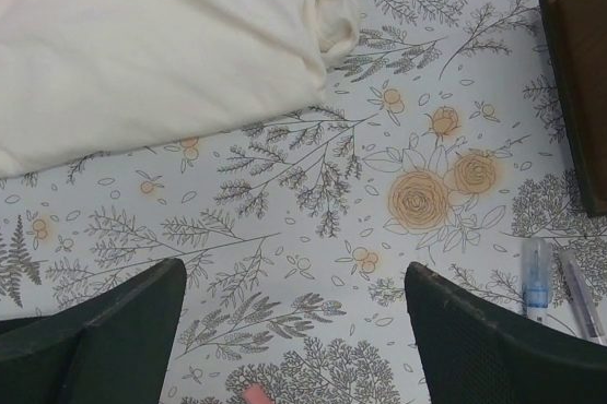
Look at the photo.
Are my finger tips less than 9 cm off from the white cloth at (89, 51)? Write 1 for yes and 0 for no.
=> 0
Moving forward 3 cm along where it's aimed, does the hand stay short of the blue pen at (536, 248)? Write 1 for yes and 0 for no.
=> 1
Should you shift left or right to be lined up with the blue pen at (536, 248)? Reply in plain English.
=> My answer: right.
After going 30 cm forward, am I still short of the dark brown wooden desk organiser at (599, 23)? Write 1 for yes and 0 for no.
=> 0
